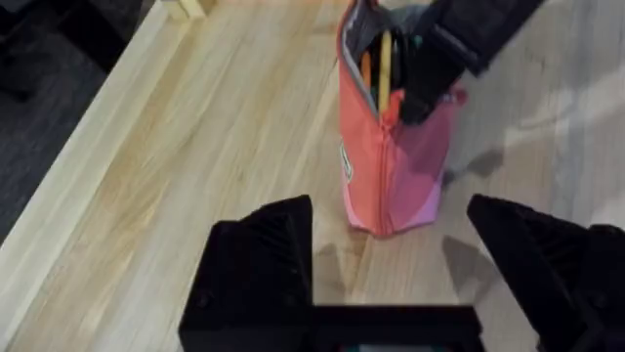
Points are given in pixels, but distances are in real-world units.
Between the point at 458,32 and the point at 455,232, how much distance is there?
0.638 feet

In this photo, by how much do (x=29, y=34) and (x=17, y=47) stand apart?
10.7 cm

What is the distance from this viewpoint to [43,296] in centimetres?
37.4

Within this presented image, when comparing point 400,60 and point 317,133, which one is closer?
point 400,60

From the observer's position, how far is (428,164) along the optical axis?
286mm

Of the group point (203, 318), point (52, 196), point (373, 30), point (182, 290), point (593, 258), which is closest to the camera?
point (203, 318)

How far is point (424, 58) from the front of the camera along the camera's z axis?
0.18m

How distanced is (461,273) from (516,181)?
0.10 m

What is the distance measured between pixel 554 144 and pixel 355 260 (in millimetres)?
207

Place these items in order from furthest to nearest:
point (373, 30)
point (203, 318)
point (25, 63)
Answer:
point (25, 63) > point (373, 30) > point (203, 318)

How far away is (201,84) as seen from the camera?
1.473 feet

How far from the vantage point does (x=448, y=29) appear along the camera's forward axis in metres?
0.16

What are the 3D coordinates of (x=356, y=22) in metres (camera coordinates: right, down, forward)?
(0.042, -0.138, 0.313)

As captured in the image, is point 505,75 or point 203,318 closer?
point 203,318

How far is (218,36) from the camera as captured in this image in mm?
478

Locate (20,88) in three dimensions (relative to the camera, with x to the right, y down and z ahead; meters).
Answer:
(-1.610, -0.508, 1.982)

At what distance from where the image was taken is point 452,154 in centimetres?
33.7

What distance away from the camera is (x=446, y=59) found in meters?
0.17

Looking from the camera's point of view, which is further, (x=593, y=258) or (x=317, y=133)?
(x=317, y=133)

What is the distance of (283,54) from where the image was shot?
0.44m

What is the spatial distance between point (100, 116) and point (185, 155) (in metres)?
0.15

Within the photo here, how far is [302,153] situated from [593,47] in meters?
0.30

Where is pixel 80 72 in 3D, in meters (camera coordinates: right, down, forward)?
(-1.237, -0.576, 1.918)
